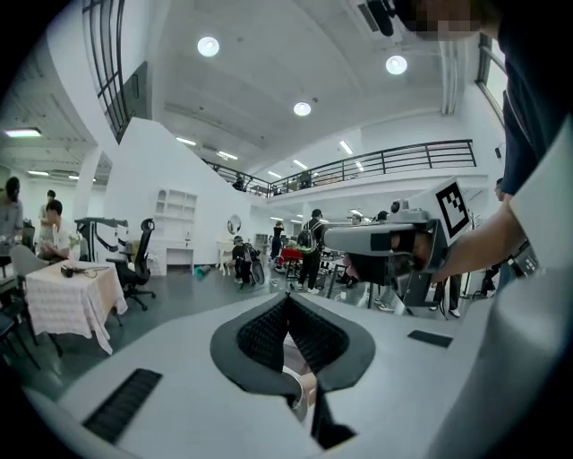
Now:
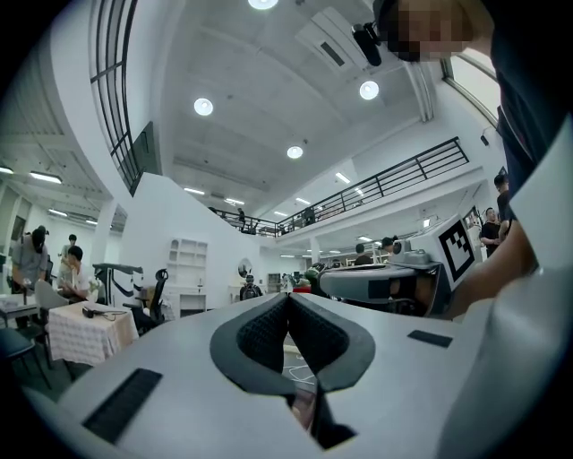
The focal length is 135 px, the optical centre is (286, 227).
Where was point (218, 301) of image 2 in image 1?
[206, 257]
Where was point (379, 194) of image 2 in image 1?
[381, 171]
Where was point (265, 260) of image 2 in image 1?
[254, 220]
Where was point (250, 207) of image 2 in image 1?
[243, 163]
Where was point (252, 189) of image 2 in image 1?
[247, 144]
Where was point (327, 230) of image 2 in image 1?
[321, 197]
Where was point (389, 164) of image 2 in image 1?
[397, 144]
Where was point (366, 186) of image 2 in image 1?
[370, 159]
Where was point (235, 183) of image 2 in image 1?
[230, 135]
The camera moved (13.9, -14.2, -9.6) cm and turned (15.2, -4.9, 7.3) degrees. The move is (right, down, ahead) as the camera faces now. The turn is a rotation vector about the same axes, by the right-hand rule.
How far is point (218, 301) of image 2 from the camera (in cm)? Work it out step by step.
Same point in image 1: (206, 257)
Lens distortion: too large to triangulate
Depth by eye ~ 377.5 cm
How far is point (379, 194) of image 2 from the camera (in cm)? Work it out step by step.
Same point in image 1: (381, 171)
Lens distortion: too large to triangulate
Depth by eye ~ 423.5 cm
